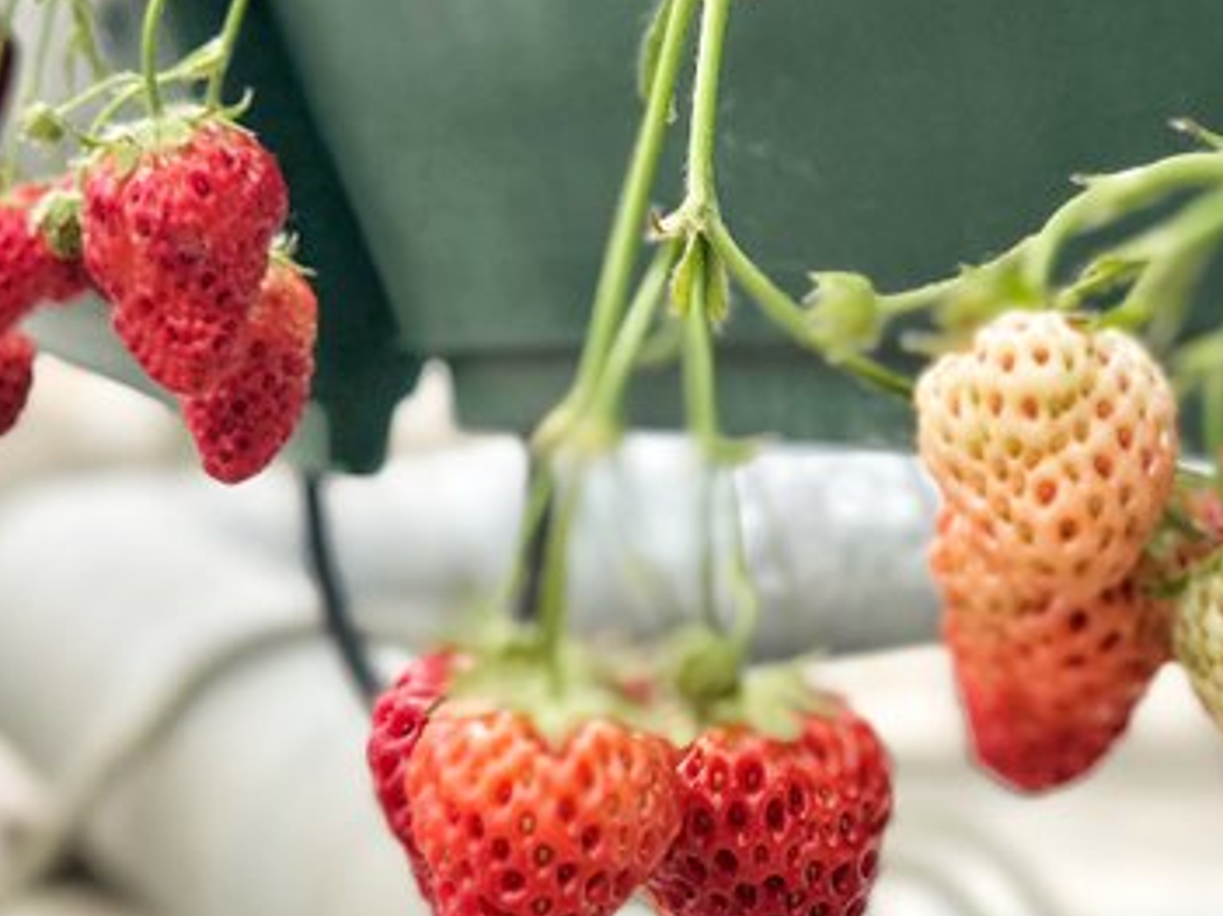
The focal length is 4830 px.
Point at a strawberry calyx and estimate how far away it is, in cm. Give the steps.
Pixel: (562, 684)
Endpoints: (458, 666), (688, 708)
Size in the image = √((688 − 458)² + (708 − 666)²) = 234 px
Real size ≈ 3.0 cm
Distance = focal length × real size / size in the image = 4830 × 3.0 / 234 = 61.9 cm
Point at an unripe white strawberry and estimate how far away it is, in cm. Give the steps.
Pixel: (1050, 447)
Endpoints: (991, 322), (1120, 579)
Size in the image = √((1120 − 991)² + (579 − 322)²) = 288 px
Real size ≈ 3.5 cm
Distance = focal length × real size / size in the image = 4830 × 3.5 / 288 = 58.7 cm
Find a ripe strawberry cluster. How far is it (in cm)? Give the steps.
Pixel: (635, 830)
Endpoints: (378, 788), (872, 872)
Size in the image = √((872 − 378)² + (872 − 788)²) = 501 px
Real size ≈ 6.3 cm
Distance = focal length × real size / size in the image = 4830 × 6.3 / 501 = 60.7 cm
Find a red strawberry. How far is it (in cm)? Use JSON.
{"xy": [775, 855], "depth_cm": 60.8}
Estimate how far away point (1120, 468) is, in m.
0.590
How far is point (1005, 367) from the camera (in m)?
0.588
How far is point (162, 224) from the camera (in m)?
0.626
